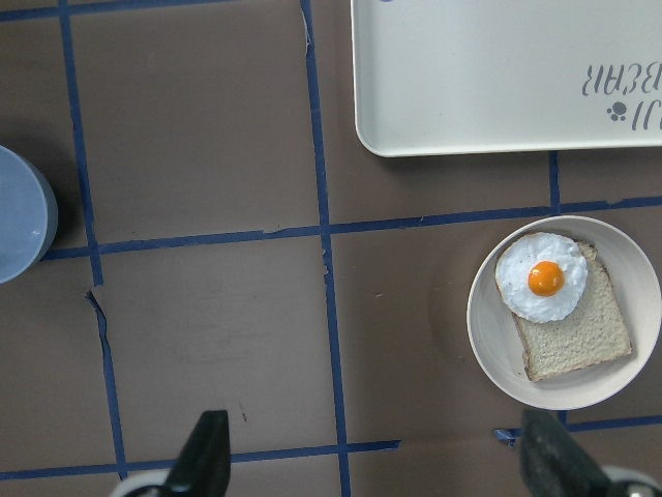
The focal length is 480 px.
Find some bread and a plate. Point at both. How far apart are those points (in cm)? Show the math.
Bread: pixel (592, 337), depth ≈ 49.0 cm
Plate: pixel (498, 347), depth ≈ 49.9 cm
Offset in the image plane ≈ 9.4 cm
Depth offset = 49.9 − 49.0 = 0.9 cm
Straight-line distance = √(offset in the image plane² + depth offset²) = √(9.4² + 0.9²) = 9.4 cm
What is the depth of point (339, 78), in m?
0.483
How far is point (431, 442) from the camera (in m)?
0.520
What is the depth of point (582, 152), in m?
0.494
